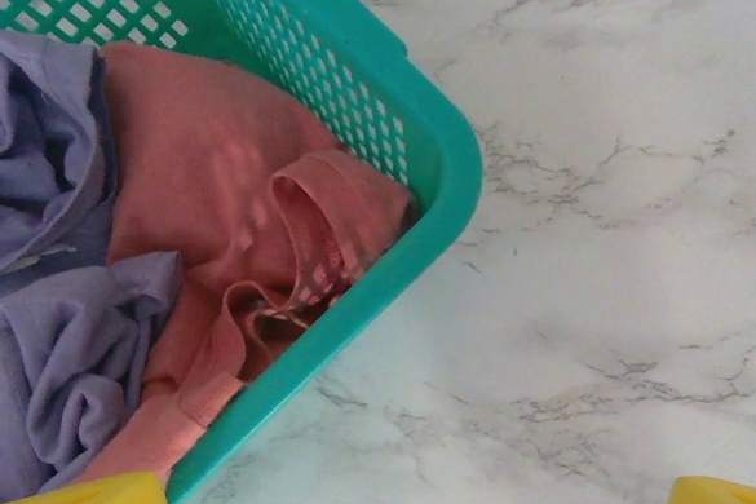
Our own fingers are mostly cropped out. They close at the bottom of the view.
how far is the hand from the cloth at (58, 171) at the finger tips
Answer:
25.2 centimeters.
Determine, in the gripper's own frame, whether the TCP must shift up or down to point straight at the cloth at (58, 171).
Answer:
Up.
